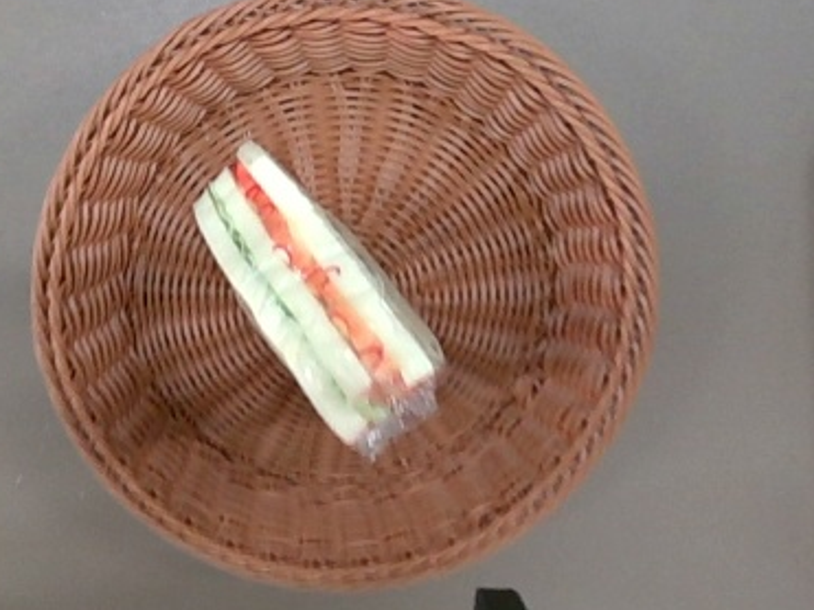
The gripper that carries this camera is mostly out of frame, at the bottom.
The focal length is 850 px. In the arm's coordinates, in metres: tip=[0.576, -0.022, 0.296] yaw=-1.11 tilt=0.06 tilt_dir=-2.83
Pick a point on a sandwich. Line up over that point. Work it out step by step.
Sandwich: at (317, 295)
Going straight down, the gripper lands at: (266, 341)
Error right in the image: about 0.021 m
Error up in the image: about 0.021 m
Image right, in the arm's axes = (cos(yaw), sin(yaw)) = (cos(-1.11), sin(-1.11)) = (0.445, -0.896)
Image up, in the arm's axes = (-sin(yaw), cos(yaw)) = (0.896, 0.445)
Move = error right * image right + error up * image up = 0.021 * (0.445, -0.896) + 0.021 * (0.896, 0.445) = (0.028, -0.009) m
Goal = tip + move = (0.576, -0.022) + (0.028, -0.009) = (0.604, -0.031) m
Length of the move = sqrt(0.028^2 + (-0.009)^2) = 0.029 m
Lined up already (within 0.02 m)? 0.029 >= 0.02, so no
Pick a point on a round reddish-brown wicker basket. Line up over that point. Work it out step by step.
Round reddish-brown wicker basket: at (112, 382)
Going straight down, the gripper lands at: (266, 341)
Error right in the image: about -0.080 m
Error up in the image: about -0.036 m
Image right, in the arm's axes = (cos(yaw), sin(yaw)) = (cos(-1.11), sin(-1.11)) = (0.445, -0.896)
Image up, in the arm's axes = (-sin(yaw), cos(yaw)) = (0.896, 0.445)
Move = error right * image right + error up * image up = -0.080 * (0.445, -0.896) + (-0.036) * (0.896, 0.445) = (-0.068, 0.056) m
Goal = tip + move = (0.576, -0.022) + (-0.068, 0.056) = (0.508, 0.034) m
Length of the move = sqrt((-0.068)^2 + 0.056^2) = 0.088 m
Lined up already (within 0.02 m)? 0.088 >= 0.02, so no
